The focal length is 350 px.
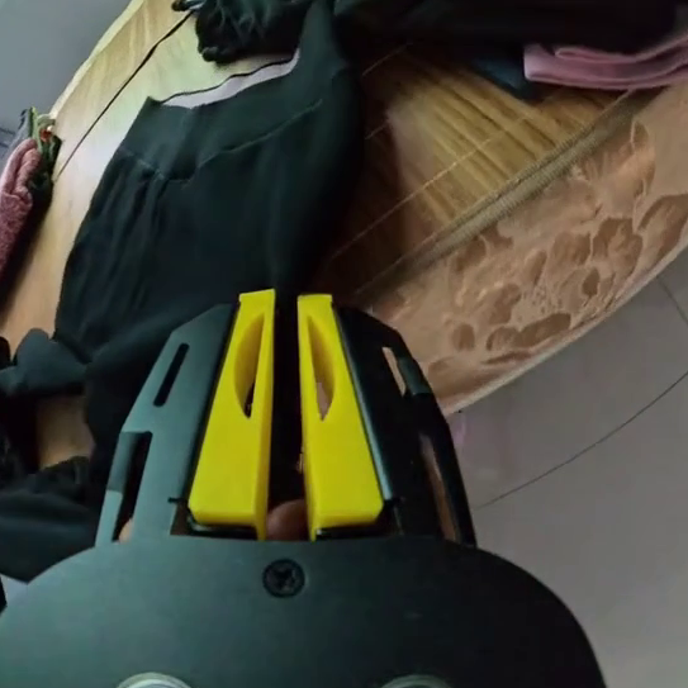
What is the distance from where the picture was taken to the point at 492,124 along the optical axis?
191 millimetres

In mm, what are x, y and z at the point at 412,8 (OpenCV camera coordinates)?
(57, -227, 174)

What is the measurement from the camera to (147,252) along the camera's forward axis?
1.040 ft

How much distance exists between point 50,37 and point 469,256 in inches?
97.31

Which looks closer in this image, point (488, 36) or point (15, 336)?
point (488, 36)

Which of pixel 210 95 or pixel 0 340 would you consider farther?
pixel 0 340

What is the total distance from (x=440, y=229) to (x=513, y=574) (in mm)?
184

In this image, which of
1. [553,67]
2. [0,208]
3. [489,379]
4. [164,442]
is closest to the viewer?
[164,442]

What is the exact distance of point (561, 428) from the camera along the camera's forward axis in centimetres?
59.8

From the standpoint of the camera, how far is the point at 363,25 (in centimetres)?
20.5

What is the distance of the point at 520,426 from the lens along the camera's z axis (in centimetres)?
63.5

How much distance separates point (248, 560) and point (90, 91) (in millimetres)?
1211

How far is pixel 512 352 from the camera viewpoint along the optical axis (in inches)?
10.28

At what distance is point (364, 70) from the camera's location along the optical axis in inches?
9.70

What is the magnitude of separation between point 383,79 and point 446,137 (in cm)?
9.0

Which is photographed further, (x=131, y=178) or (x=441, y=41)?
(x=131, y=178)

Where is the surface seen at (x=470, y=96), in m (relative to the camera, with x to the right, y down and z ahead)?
(0.093, -0.166, 0.200)

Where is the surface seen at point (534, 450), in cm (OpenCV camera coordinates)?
(36.5, 20.5, 61.7)

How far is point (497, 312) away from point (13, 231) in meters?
1.03

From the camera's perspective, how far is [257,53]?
12.94 inches

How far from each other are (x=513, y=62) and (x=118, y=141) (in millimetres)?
616

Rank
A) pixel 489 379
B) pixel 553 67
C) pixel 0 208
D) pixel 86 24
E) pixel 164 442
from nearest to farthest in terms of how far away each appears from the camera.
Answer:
pixel 164 442 < pixel 553 67 < pixel 489 379 < pixel 0 208 < pixel 86 24

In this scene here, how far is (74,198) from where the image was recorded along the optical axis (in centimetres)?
53.3
